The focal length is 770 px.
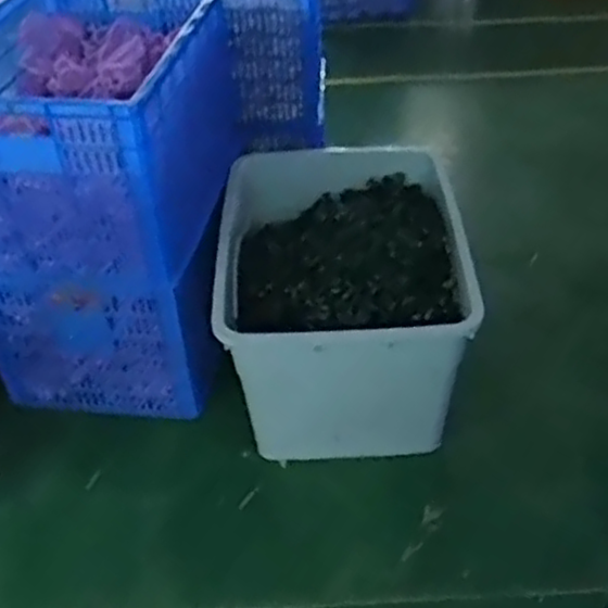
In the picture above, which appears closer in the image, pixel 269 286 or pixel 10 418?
pixel 269 286

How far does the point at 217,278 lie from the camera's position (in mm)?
1564

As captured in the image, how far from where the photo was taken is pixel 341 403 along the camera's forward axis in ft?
5.113

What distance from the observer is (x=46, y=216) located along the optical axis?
4.761ft

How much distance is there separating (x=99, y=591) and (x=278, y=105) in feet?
4.082

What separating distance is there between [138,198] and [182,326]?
32.3 cm

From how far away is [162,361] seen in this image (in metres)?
1.681

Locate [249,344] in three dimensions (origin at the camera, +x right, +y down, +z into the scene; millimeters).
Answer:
(-101, 75, 1437)

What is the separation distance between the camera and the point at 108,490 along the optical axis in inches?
69.38

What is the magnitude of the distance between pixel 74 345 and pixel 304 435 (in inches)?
20.91

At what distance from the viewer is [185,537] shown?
1752 millimetres

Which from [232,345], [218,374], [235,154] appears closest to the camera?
[232,345]

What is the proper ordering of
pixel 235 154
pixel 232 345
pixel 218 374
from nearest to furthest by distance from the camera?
pixel 232 345
pixel 218 374
pixel 235 154

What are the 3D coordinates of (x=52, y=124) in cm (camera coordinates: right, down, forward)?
(-41.6, -29.8, 129.8)

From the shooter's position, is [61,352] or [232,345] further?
[61,352]

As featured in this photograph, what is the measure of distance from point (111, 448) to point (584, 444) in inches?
43.11

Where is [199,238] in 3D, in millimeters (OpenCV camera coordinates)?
(-203, -128, 1513)

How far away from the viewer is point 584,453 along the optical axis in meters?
1.775

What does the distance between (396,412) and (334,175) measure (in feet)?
2.269

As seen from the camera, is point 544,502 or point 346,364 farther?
point 544,502

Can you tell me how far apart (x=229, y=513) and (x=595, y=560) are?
2.686ft

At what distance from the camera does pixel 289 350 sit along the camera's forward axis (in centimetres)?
145.6

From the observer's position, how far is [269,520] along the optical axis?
5.706 feet
